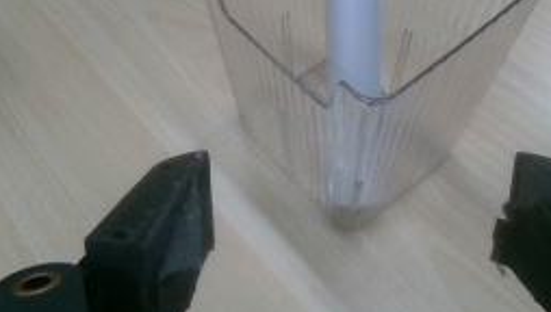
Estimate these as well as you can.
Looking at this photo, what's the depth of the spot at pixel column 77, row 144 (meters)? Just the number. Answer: 0.270
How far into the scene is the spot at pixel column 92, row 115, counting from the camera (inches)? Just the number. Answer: 11.0
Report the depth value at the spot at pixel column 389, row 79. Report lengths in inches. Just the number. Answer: 10.6
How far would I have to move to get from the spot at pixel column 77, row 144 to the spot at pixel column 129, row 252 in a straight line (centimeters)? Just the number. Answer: 22.2
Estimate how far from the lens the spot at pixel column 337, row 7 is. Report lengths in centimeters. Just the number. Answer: 19.6
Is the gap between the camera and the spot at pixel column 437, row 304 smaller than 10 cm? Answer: No.
